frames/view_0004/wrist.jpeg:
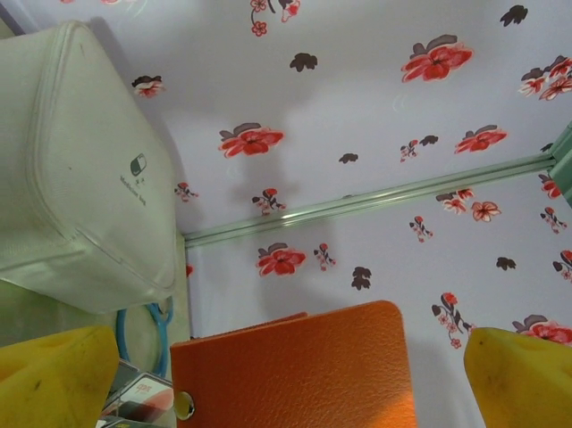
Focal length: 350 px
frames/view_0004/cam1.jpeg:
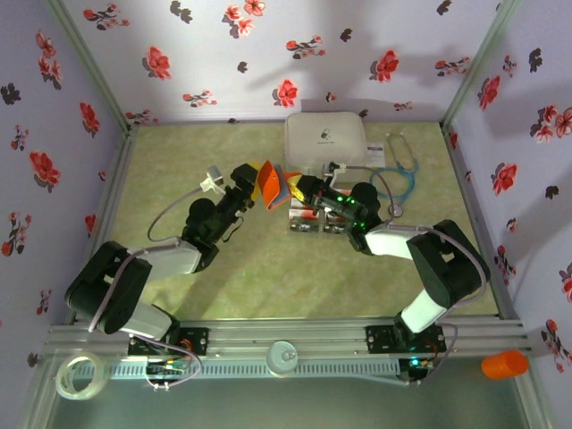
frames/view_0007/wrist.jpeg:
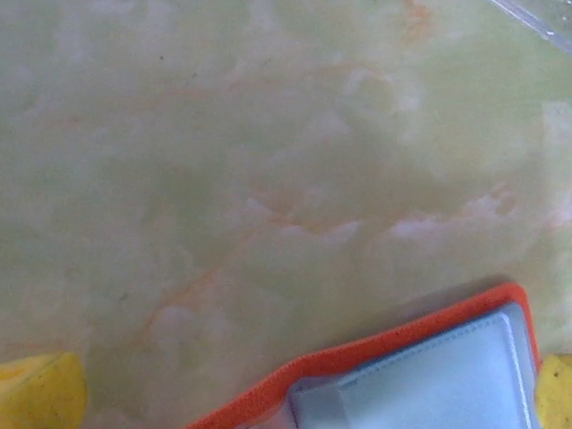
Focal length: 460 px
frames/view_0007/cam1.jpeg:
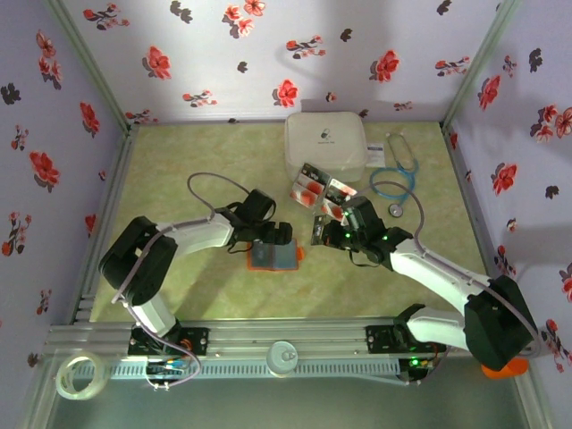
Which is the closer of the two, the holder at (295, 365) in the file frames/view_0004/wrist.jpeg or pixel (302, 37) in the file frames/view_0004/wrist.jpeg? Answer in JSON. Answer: {"answer": "holder at (295, 365) in the file frames/view_0004/wrist.jpeg"}
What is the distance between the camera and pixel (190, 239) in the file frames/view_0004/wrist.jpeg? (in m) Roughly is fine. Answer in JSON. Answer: {"answer_m": 0.87}
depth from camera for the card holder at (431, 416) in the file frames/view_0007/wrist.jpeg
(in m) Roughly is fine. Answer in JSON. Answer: {"answer_m": 0.12}
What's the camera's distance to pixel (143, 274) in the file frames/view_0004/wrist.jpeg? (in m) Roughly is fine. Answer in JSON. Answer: {"answer_m": 0.36}
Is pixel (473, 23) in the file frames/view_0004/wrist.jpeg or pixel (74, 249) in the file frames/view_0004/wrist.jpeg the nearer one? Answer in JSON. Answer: {"answer": "pixel (74, 249) in the file frames/view_0004/wrist.jpeg"}
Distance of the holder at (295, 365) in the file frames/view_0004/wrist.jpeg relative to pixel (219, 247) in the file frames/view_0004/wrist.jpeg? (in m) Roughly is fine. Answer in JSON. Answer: {"answer_m": 0.81}
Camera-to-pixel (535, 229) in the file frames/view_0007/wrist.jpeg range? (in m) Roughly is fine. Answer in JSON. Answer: {"answer_m": 0.13}
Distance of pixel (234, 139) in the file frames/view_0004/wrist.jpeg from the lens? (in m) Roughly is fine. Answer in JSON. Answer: {"answer_m": 0.63}
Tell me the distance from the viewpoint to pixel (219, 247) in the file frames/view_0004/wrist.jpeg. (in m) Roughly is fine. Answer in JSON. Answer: {"answer_m": 0.88}
